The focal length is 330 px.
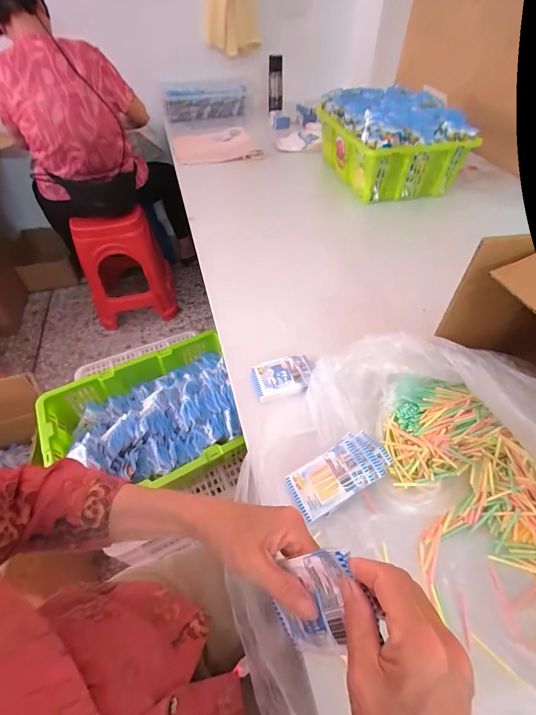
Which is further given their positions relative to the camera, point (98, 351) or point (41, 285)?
point (41, 285)

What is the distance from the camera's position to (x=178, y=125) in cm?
152.3

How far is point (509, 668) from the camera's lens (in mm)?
335

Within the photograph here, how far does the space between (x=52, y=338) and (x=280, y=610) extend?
162.3 cm

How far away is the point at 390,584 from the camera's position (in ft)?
0.680

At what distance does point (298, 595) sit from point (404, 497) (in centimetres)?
25.2

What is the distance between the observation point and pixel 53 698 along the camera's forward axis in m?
0.211

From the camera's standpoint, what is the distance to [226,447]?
712mm

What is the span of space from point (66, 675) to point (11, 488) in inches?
6.33

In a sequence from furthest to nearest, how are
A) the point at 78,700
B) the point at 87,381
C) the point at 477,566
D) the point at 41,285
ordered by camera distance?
1. the point at 41,285
2. the point at 87,381
3. the point at 477,566
4. the point at 78,700

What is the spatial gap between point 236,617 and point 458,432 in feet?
1.192

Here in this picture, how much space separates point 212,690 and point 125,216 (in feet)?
4.577

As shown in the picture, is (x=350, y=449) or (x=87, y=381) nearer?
(x=350, y=449)

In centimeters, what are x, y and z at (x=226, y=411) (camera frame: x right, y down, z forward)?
(-9.6, 12.6, 76.3)

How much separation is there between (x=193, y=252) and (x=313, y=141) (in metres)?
0.842

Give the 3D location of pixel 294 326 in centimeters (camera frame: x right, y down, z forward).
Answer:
(13.4, -15.7, 168.8)

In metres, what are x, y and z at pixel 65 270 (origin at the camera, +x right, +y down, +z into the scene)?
(-1.061, -0.457, 1.725)

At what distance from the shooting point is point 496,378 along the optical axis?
388 mm

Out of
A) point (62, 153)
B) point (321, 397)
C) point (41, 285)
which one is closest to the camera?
point (321, 397)

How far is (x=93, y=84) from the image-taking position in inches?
37.18

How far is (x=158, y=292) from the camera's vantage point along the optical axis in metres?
1.513

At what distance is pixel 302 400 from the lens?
1.795 ft
